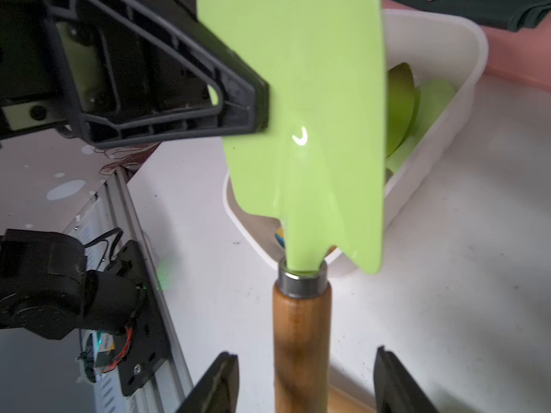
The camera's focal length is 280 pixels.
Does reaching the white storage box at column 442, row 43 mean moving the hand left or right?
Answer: right
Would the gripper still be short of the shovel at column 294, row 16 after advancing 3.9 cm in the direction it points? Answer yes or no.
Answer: no
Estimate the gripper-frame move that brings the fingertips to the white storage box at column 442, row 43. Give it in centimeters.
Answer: right by 12.3; up by 9.9; forward by 21.8
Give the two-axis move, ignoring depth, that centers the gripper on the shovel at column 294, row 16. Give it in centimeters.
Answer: left by 0.3; up by 9.7
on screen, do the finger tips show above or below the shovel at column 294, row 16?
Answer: below
